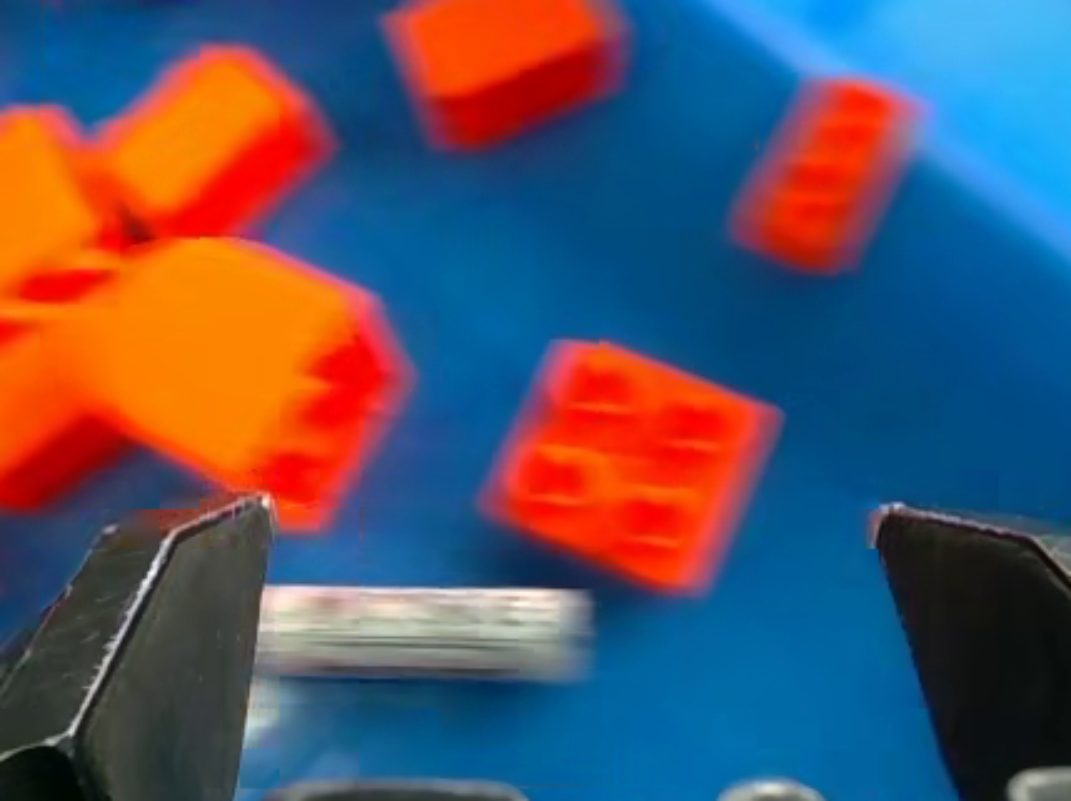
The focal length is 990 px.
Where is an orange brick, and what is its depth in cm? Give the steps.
Position in the image: (223, 135)
Edges: (133, 216), (285, 82)
Size in the image = √((285 − 133)² + (216 − 82)²) = 203 px
Physical size ≈ 3.3 cm
Depth = focal length × physical size ÷ size in the image = 990 × 3.3 ÷ 203 = 16.1 cm
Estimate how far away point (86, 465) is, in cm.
15.1
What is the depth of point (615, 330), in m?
0.154
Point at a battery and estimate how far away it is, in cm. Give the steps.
Position in the image: (315, 632)
Edges: (423, 678), (425, 591)
Size in the image = √((425 − 423)² + (678 − 591)²) = 87 px
Physical size ≈ 1.2 cm
Depth = focal length × physical size ÷ size in the image = 990 × 1.2 ÷ 87 = 13.7 cm
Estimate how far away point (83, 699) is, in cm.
6.1
